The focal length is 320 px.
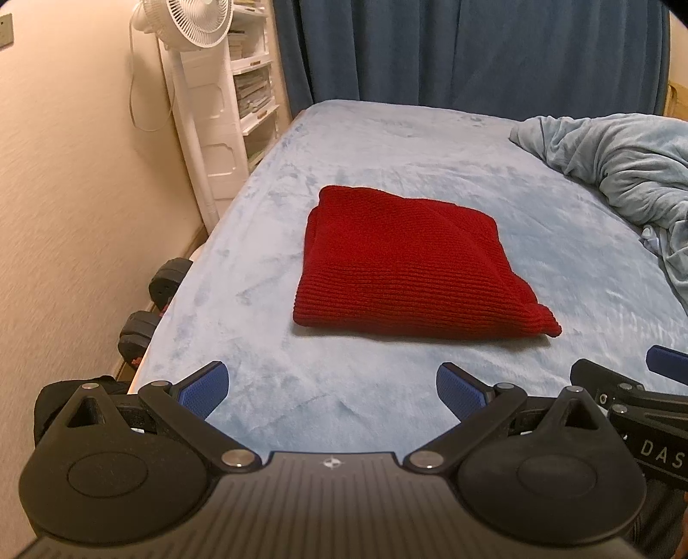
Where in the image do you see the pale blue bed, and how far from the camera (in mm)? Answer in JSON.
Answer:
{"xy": [387, 142], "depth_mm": 915}

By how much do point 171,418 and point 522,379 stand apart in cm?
39.6

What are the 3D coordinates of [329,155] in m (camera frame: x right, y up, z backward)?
(-0.017, 0.370, -0.830)

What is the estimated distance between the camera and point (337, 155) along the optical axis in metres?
0.830

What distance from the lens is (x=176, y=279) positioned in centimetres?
89.8

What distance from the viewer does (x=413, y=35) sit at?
104.6 cm

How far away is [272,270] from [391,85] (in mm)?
1240

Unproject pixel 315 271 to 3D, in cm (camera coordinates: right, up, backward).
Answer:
(-2.4, 2.2, -38.5)

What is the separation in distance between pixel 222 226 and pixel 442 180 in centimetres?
51.6

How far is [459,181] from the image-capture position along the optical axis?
2.344 feet

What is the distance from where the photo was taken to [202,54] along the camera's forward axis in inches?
29.96

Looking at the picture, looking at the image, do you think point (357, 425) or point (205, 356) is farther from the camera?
point (205, 356)

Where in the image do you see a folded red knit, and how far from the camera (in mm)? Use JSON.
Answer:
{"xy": [409, 267], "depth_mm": 369}

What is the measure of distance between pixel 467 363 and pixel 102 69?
1.077 meters

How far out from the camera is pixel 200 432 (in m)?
0.068

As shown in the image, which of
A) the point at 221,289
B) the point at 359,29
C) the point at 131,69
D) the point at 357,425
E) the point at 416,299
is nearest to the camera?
the point at 357,425

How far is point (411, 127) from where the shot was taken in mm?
1038

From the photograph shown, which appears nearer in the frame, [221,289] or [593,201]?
[221,289]

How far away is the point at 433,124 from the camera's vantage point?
1.083 metres
